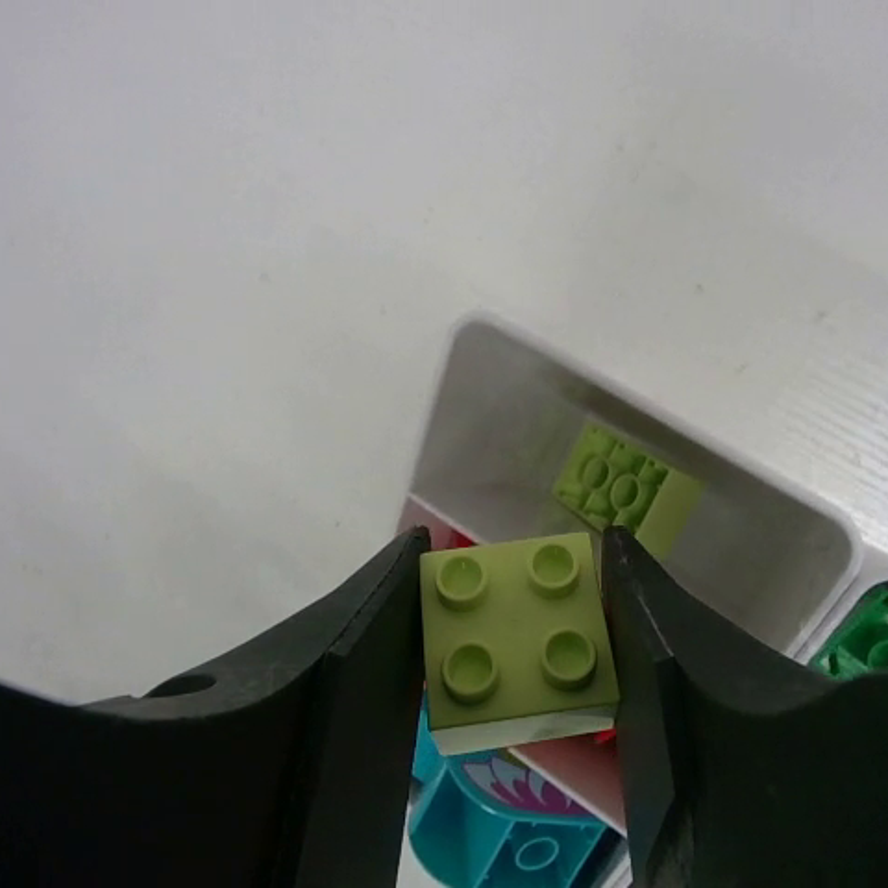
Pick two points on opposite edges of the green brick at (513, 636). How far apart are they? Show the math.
True span ≈ 3.4 cm
Endpoints: (500, 544), (528, 740)
Span in pixels = sqrt((528 - 500)^2 + (740 - 544)^2) = 198 px
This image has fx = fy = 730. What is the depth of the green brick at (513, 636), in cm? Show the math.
Distance from the camera = focal length * true span / span in pixels = 730 * 3.4 / 198 = 12.5 cm
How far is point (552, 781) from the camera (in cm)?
19.2
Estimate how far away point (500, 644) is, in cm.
12.3
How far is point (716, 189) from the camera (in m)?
0.27
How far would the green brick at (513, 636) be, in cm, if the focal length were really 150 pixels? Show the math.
Distance from the camera = focal length * true span / span in pixels = 150 * 3.4 / 198 = 2.6 cm
